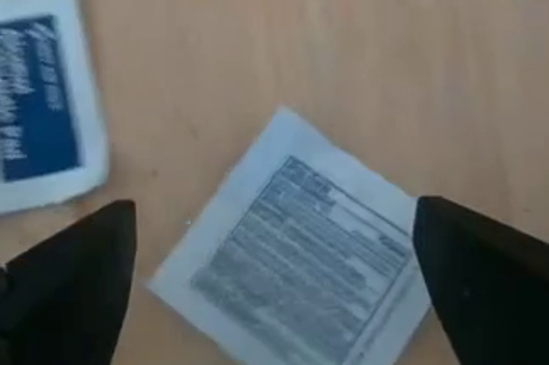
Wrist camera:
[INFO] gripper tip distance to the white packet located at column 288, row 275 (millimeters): 18
